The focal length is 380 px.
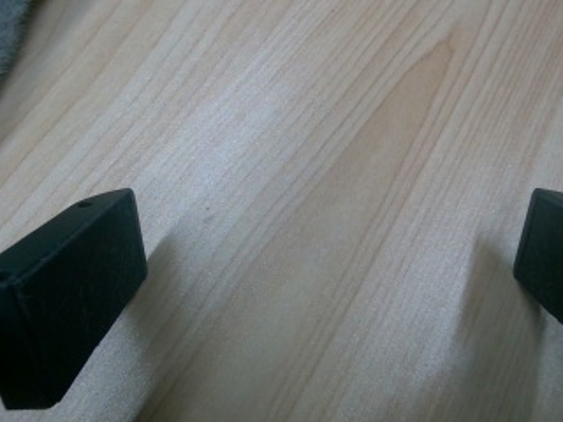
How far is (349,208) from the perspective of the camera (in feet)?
0.334

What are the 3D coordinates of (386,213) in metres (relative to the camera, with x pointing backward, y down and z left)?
(-0.101, 0.001, -0.028)

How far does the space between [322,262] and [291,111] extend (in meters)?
0.047

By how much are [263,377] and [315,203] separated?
45 mm

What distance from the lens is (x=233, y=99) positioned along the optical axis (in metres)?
0.117

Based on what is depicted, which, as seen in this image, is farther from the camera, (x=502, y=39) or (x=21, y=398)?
(x=502, y=39)

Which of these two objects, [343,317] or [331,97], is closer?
[343,317]

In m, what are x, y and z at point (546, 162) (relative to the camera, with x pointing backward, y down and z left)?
(-0.105, -0.014, -0.076)

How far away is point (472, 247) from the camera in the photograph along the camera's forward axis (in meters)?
0.096

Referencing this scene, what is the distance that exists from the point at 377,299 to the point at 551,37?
109 mm

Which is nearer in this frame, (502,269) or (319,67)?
(502,269)

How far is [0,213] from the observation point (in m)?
0.106

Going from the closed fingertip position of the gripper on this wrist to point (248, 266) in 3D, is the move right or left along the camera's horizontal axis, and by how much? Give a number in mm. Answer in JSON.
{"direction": "left", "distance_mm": 25}

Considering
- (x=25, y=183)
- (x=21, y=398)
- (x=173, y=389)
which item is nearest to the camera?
(x=21, y=398)

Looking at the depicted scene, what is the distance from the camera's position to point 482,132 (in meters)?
0.109

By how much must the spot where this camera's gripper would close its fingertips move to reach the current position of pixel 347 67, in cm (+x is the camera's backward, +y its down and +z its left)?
(-0.9, -4.8, -0.4)

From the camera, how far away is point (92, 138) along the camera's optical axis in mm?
114

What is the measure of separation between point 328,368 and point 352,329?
0.010 metres

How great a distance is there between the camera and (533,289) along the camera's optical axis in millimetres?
82

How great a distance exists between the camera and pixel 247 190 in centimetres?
10.5

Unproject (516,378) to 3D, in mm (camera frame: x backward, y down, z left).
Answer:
(-84, 39, -54)

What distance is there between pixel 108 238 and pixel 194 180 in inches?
1.47

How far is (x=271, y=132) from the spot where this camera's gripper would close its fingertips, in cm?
3.1

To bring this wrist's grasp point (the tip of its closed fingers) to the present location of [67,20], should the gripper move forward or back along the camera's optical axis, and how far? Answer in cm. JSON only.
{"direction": "forward", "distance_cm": 2.2}

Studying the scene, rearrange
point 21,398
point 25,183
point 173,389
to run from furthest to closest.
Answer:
1. point 25,183
2. point 173,389
3. point 21,398

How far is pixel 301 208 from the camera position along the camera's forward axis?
10.2 cm

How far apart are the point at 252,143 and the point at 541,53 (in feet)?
0.326
